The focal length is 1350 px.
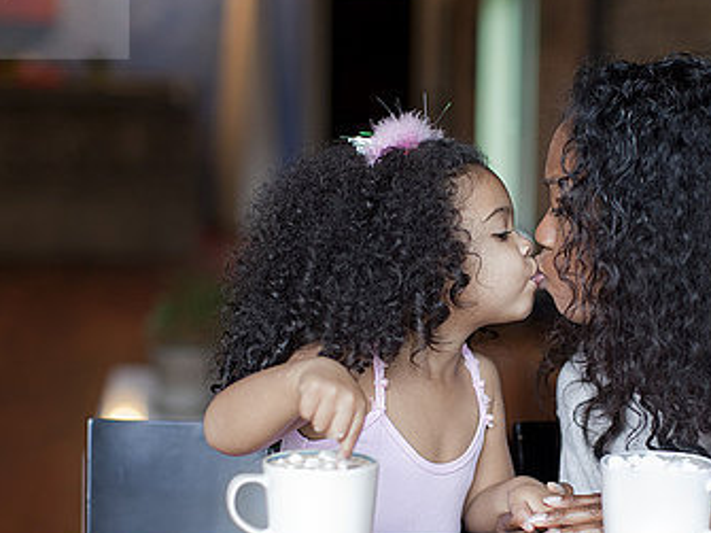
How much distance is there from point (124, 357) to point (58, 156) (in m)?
2.77

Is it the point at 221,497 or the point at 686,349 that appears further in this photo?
the point at 221,497

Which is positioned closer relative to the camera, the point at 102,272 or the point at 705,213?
the point at 705,213

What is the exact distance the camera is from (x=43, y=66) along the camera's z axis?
412 cm

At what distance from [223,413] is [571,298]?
0.41 meters

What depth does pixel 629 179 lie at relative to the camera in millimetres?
1416

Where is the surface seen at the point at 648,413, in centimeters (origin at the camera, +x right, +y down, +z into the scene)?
(31, 16, 142)

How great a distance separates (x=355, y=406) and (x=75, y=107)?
6545mm

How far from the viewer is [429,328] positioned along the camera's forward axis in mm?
1670

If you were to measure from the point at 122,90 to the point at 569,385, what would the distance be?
17.9ft

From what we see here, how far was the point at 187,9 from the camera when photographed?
16.5ft

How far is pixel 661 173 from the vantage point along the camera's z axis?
4.60 feet

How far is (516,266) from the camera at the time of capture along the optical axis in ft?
5.51

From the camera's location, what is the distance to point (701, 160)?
4.60 ft

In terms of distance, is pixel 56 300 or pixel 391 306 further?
pixel 56 300

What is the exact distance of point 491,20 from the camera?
874 centimetres

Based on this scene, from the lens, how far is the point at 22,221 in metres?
7.63

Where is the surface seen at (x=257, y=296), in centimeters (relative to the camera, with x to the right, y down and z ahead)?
(-12, 4, 164)

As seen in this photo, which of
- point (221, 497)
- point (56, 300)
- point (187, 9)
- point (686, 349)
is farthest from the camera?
point (56, 300)

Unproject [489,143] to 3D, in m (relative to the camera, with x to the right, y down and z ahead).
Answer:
(0.86, -0.79, 8.66)

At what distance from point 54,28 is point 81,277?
396cm

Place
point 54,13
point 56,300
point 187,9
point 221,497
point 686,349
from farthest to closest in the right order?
point 56,300 > point 187,9 > point 54,13 > point 221,497 > point 686,349

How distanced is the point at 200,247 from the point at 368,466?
6.67 m
